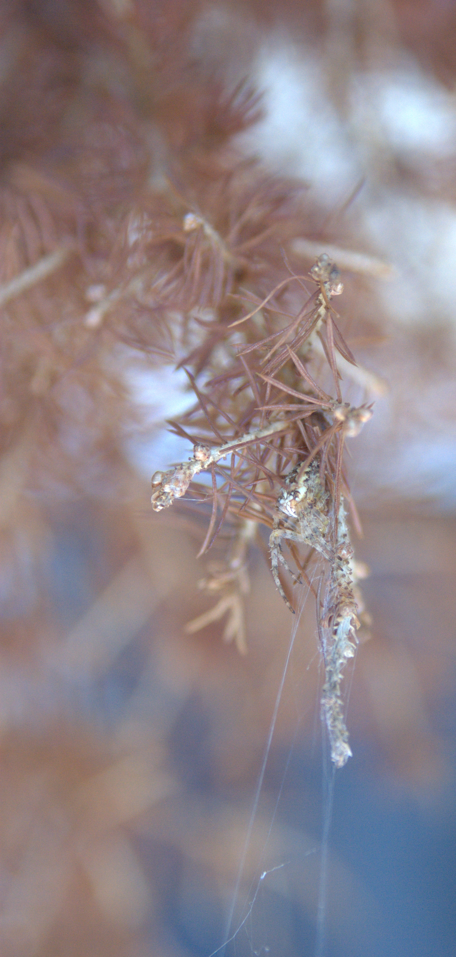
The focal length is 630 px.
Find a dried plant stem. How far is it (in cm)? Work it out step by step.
Location: (201, 463)
Endpoints: (150, 499), (282, 421)
Size in pixels = sqrt((282 - 150)^2 + (499 - 421)^2) = 153 px
True size ≈ 2.5 cm
Distance = focal length * true size / size in pixels = 630 * 2.5 / 153 = 10.3 cm
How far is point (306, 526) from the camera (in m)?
0.111
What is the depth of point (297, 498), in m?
0.109
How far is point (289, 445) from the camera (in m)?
0.123
